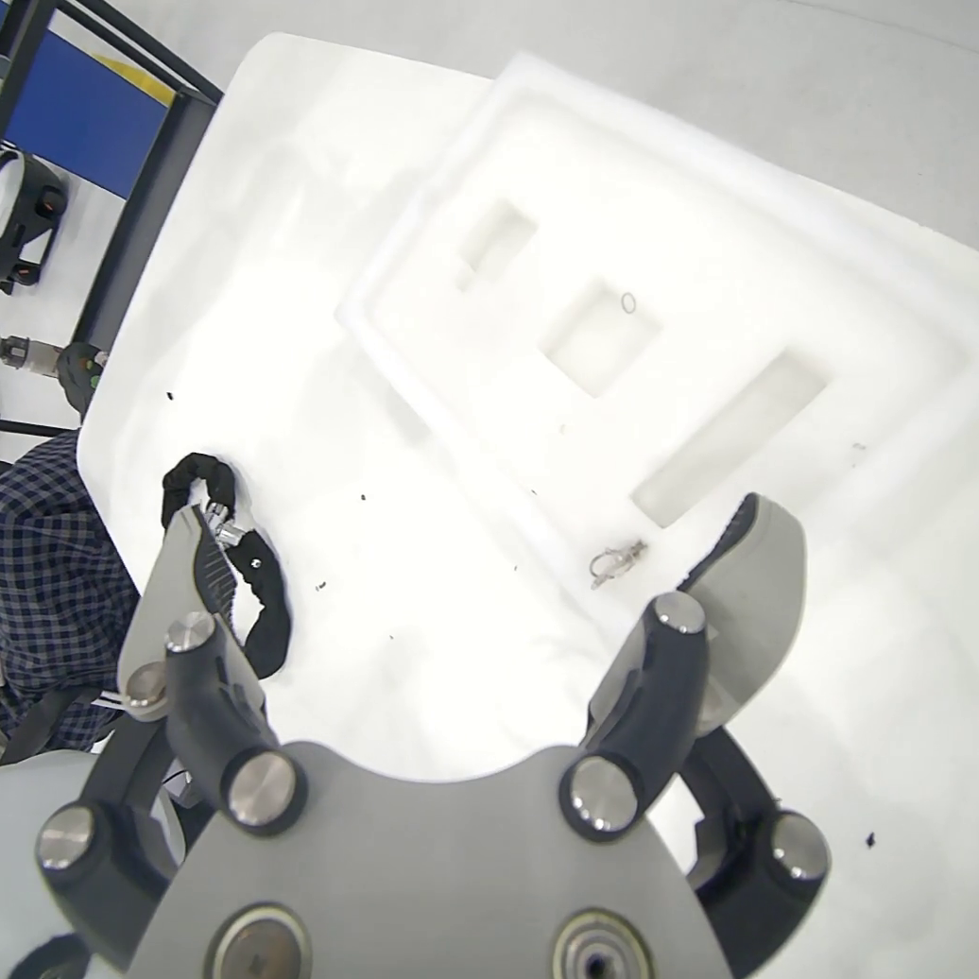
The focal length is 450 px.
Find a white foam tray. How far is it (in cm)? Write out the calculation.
Pixel: (635, 323)
Endpoints: (478, 501), (802, 181)
Span in pixels = √((802 - 478)² + (501 - 181)²) = 455 px
Physical span ≈ 23.7 cm
Distance from the camera = focal length · physical span / span in pixels = 450 · 23.7 / 455 = 23.4 cm
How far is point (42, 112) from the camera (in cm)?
129.9
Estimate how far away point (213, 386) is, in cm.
46.1
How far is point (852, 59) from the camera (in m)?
0.681
